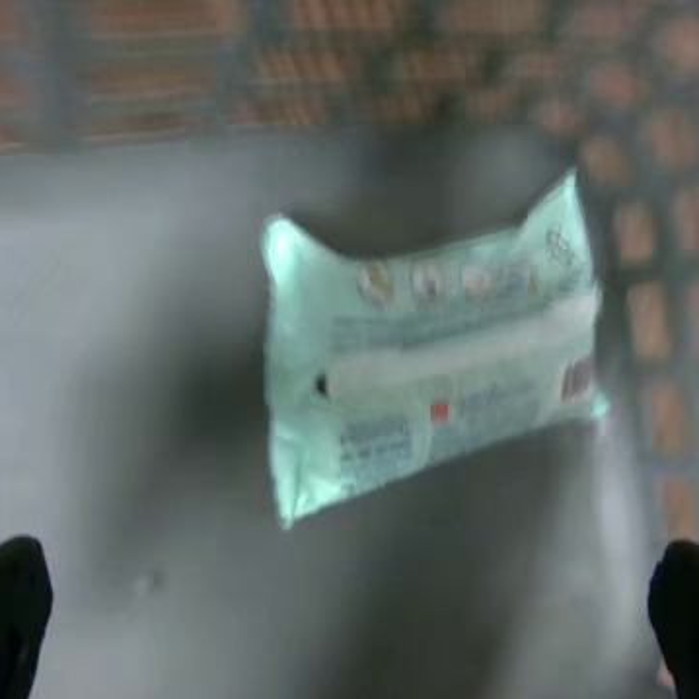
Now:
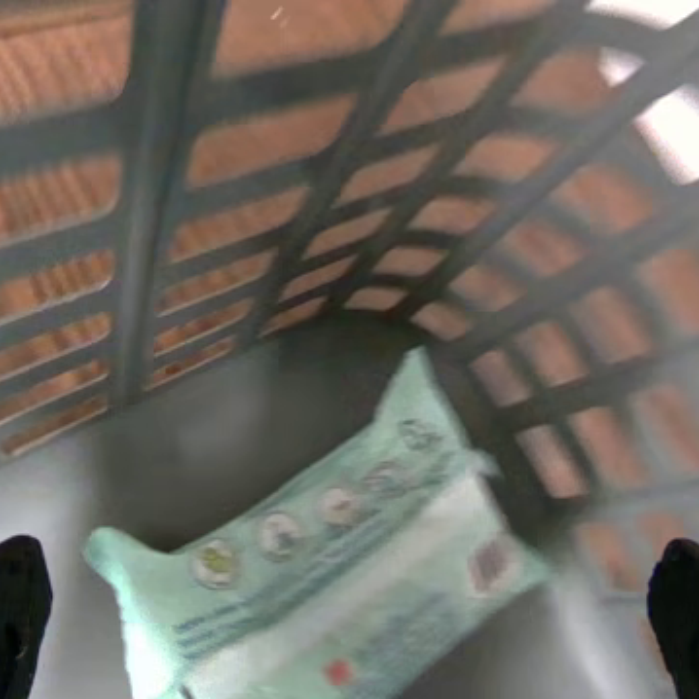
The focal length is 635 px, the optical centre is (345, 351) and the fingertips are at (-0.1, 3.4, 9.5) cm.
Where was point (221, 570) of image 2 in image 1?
[379, 288]
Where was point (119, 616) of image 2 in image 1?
[270, 302]
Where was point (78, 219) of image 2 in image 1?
out of view
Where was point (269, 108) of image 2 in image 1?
out of view
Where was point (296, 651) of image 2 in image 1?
[417, 378]
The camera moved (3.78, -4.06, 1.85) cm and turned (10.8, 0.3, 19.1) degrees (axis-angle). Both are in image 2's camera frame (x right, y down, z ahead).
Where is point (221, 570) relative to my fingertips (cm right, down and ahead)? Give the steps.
In image 1: (379, 288)
Lens distortion: small
Corrected for the turn = (379, 288) rotated by (-10.8, -0.3, -19.1) degrees = (373, 399)
Disparity in y = 399 − 570 = -171 px
Pixels from centre = 399 − 351 = 48 px
Depth = (focal length × move down − pixels from centre × move ahead) / disparity = (635 × (-4.06) − 48 × 1.85) / (-171) = (-2578.1 − 88.8) / (-171) = -2666.9 / (-171) = 15.6 cm
Right of the camera = (x − centre x) × depth / focal length = (221 − 345) × 15.6 / 635 = -3.0 cm
Down from the camera = (y − centre y) × depth / focal length = (570 − 351) × 15.6 / 635 = 5.4 cm
Offset = (right, down, depth) − fingertips = (-3.0, 5.4, 15.6) − (-0.1, 3.4, 9.5) = (-2.9, 2.0, 6.1) cm
Would the fingertips close on that exact spot? no
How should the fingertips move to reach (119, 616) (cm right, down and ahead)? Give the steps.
In image 1: (270, 302)
Lens distortion: small
Corrected for the turn = (270, 302) rotated by (-10.8, -0.3, -19.1) degrees = (274, 448)
Disparity in y = 448 − 616 = -168 px
Pixels from centre = 448 − 351 = 97 px
Depth = (focal length × move down − pixels from centre × move ahead) / disparity = (635 × (-4.06) − 97 × 1.85) / (-168) = (-2578.1 − 179.45) / (-168) = -2757.55 / (-168) = 16.4 cm
Right of the camera = (x − centre x) × depth / focal length = (119 − 345) × 16.4 / 635 = -5.8 cm
Down from the camera = (y − centre y) × depth / focal length = (616 − 351) × 16.4 / 635 = 6.8 cm
Offset = (right, down, depth) − fingertips = (-5.8, 6.8, 16.4) − (-0.1, 3.4, 9.5) = (-5.7, 3.4, 6.9) cm
Would the fingertips close on that exact spot? no
